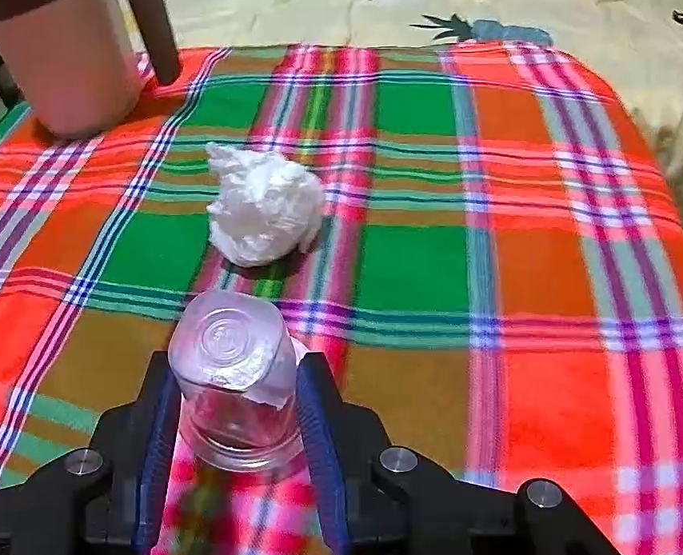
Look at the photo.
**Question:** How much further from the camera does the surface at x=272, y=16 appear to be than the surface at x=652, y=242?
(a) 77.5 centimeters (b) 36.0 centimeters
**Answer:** (b) 36.0 centimeters

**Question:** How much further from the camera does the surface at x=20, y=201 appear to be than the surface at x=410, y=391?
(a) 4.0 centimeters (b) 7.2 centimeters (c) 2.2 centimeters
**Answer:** (b) 7.2 centimeters

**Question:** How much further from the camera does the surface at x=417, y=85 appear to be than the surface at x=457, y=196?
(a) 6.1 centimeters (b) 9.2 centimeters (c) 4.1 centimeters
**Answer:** (a) 6.1 centimeters

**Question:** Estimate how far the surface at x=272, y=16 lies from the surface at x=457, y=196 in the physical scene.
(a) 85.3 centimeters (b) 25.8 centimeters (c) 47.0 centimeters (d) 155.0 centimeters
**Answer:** (c) 47.0 centimeters

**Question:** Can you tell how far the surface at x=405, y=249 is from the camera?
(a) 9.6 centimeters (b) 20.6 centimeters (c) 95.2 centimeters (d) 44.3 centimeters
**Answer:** (b) 20.6 centimeters

